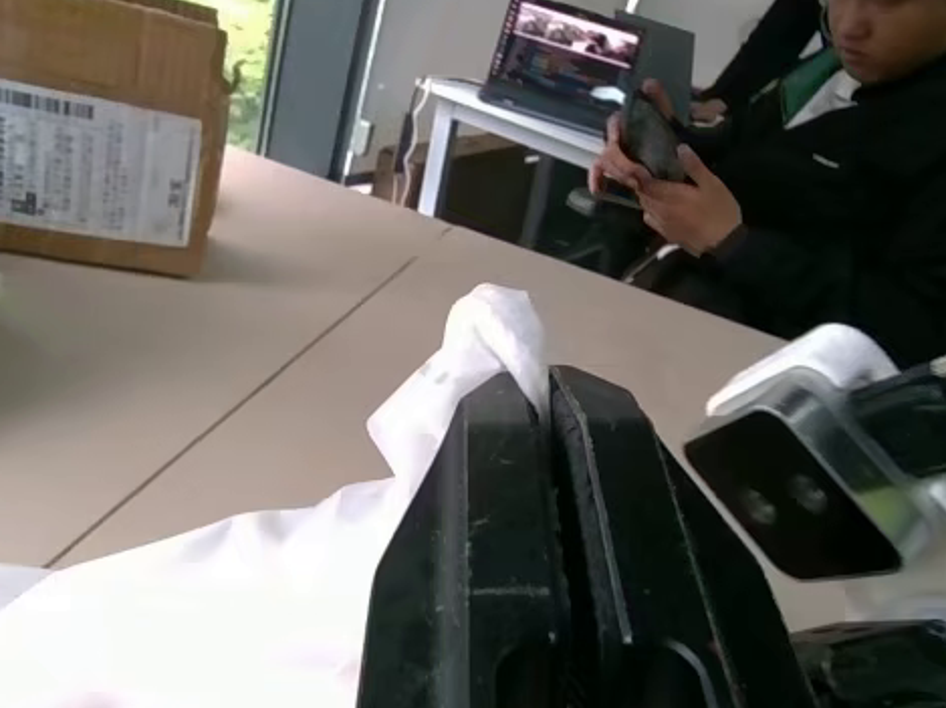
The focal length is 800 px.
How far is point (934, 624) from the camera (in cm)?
13.6
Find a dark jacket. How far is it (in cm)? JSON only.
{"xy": [904, 154], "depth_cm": 83.9}
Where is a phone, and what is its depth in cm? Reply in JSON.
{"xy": [650, 138], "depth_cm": 79.1}
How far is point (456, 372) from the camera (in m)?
0.12
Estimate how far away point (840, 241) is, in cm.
86.4
